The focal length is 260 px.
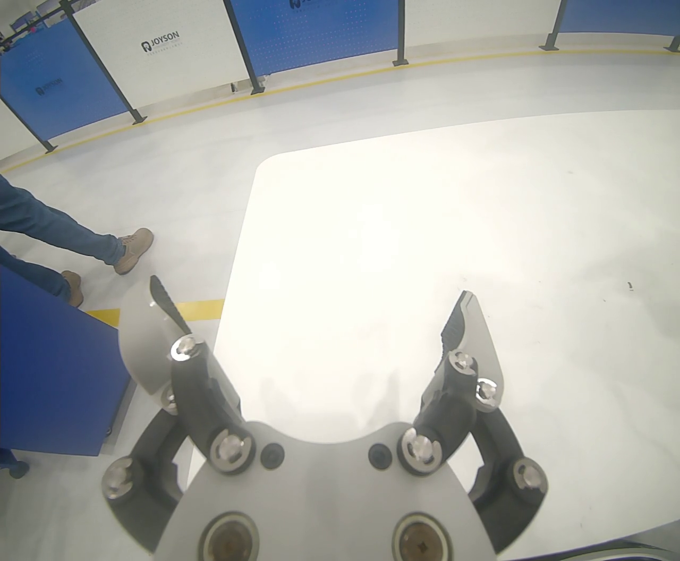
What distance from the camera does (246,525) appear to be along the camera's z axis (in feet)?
0.16

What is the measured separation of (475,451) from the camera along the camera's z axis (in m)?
0.21

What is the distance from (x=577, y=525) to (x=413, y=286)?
24.5 centimetres

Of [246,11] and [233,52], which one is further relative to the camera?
[233,52]

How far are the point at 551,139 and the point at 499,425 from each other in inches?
22.45

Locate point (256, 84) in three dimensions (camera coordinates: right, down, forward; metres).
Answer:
(-0.812, -2.161, 2.708)

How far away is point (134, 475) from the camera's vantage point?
0.06 meters

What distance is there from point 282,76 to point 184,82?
42.37 inches

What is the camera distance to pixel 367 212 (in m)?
0.39

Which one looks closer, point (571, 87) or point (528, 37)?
point (571, 87)

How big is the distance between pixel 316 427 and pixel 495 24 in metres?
3.48

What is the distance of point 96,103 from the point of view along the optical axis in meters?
2.75

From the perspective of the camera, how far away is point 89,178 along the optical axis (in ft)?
7.65

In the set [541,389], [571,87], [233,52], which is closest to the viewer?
[541,389]

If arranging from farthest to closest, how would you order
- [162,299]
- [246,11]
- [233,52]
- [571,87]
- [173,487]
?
[233,52] → [246,11] → [571,87] → [162,299] → [173,487]

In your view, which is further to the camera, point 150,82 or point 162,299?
point 150,82

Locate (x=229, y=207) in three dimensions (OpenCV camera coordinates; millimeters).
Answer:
(-654, -474, 1636)

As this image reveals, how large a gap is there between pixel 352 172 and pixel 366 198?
79 mm

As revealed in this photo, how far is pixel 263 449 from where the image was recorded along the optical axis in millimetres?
60

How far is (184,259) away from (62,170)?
2751 millimetres

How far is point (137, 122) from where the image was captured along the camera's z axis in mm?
2942

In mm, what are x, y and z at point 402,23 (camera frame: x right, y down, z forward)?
(655, -2328, 2144)

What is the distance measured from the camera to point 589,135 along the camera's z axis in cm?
41.5
